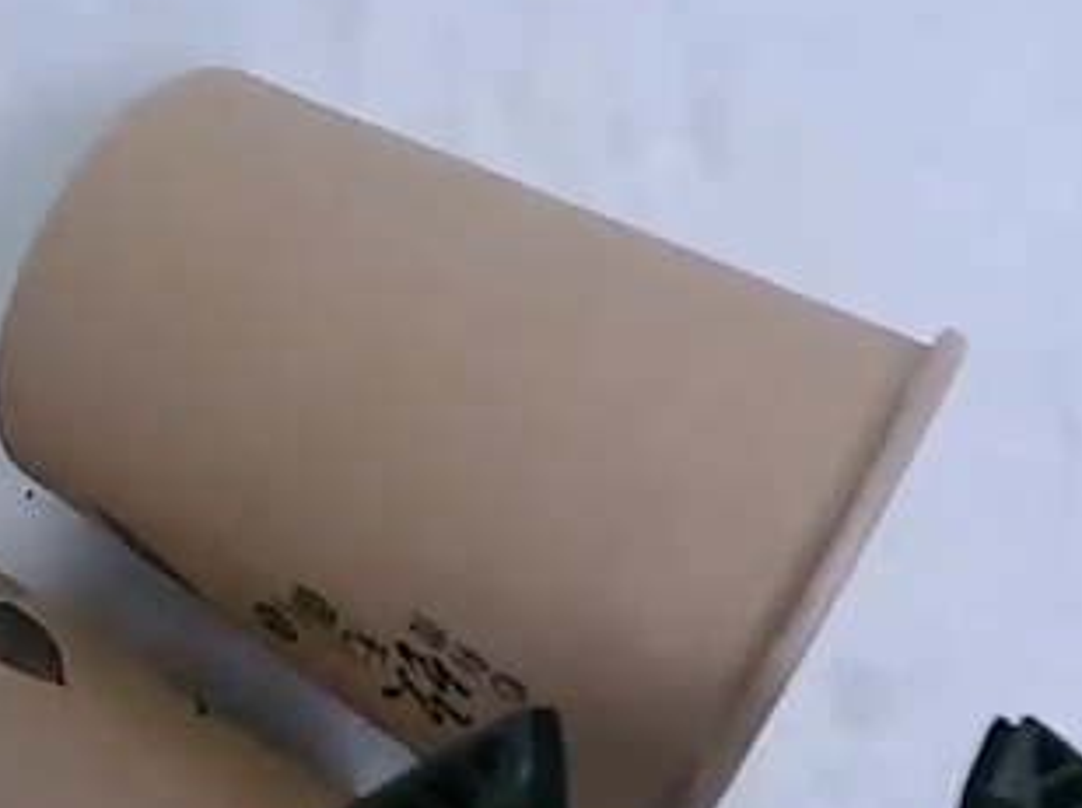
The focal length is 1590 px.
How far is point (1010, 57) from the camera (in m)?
0.208
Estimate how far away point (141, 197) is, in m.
0.159
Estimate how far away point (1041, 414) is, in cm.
21.0
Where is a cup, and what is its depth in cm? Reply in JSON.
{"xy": [425, 540], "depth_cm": 15.0}
